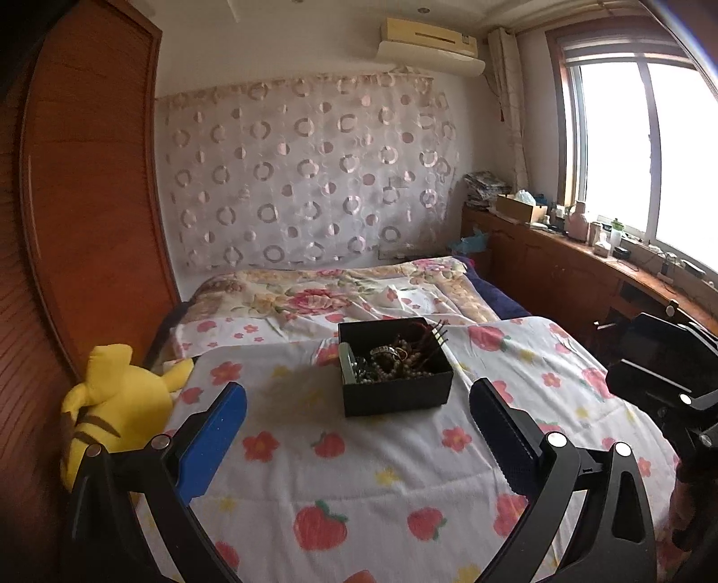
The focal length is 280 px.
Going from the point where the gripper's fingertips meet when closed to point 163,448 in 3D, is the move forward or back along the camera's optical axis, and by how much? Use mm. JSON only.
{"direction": "back", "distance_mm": 72}

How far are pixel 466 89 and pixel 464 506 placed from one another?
2.608 meters

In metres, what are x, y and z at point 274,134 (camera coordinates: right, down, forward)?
(-0.599, -1.216, 1.626)

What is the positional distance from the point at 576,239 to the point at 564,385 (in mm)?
1514

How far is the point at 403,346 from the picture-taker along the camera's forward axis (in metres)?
0.384

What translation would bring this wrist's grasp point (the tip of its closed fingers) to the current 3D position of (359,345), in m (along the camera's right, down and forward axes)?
(0.001, 0.023, 0.270)

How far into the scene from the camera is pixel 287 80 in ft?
4.732

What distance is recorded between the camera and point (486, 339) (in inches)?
16.98

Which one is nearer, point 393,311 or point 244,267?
point 393,311

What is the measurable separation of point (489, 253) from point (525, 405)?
178.9 cm

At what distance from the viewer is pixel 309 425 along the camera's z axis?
0.299 meters

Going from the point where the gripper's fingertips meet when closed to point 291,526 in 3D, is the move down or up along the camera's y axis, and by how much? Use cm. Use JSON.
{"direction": "down", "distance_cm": 16.7}

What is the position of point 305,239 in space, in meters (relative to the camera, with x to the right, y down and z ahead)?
(-0.403, -0.504, 2.039)

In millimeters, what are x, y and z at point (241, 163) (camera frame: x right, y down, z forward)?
(-840, -1023, 1667)

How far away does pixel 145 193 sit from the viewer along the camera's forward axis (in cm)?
81.1

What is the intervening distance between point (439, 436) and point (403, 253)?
2.056 meters

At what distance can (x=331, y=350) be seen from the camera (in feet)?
1.404

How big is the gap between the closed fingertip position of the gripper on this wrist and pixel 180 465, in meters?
0.090

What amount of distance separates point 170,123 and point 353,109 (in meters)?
1.400

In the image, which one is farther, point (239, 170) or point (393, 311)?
point (239, 170)

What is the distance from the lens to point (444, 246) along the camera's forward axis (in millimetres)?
2256

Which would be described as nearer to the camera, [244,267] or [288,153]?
[288,153]

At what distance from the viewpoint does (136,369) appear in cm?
48.3

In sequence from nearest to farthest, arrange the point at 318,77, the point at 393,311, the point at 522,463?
the point at 522,463
the point at 393,311
the point at 318,77

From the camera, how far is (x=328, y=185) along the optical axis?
188.9 centimetres

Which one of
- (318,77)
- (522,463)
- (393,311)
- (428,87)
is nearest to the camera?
(522,463)

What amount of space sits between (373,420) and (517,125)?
231.7 centimetres
